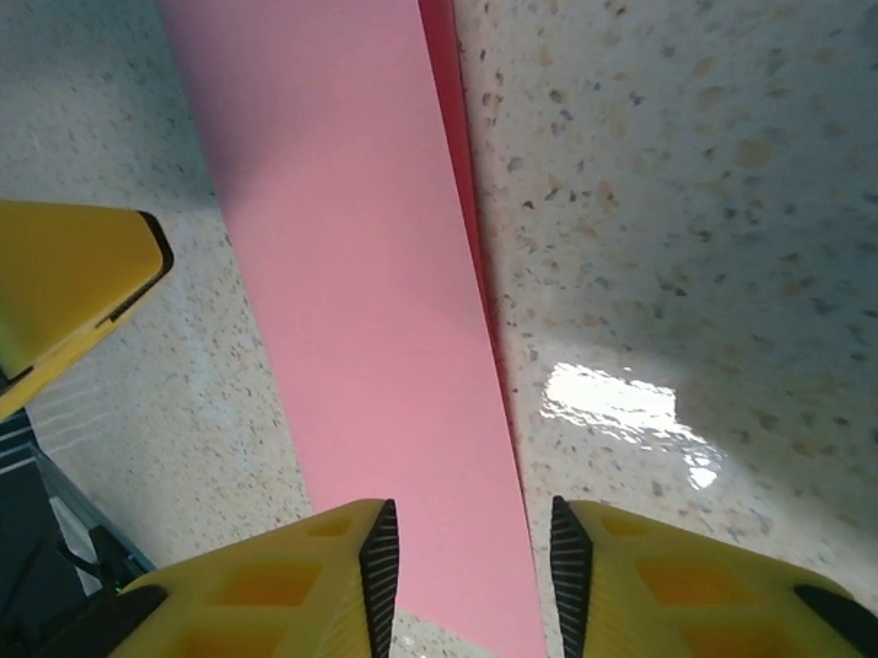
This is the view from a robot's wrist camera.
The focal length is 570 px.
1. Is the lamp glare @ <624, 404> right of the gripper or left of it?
Right
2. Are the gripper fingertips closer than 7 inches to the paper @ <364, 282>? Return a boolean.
True
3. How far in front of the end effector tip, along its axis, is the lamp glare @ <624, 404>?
0.022 meters
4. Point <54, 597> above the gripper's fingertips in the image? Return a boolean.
False
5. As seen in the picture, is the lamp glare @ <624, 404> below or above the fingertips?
Above
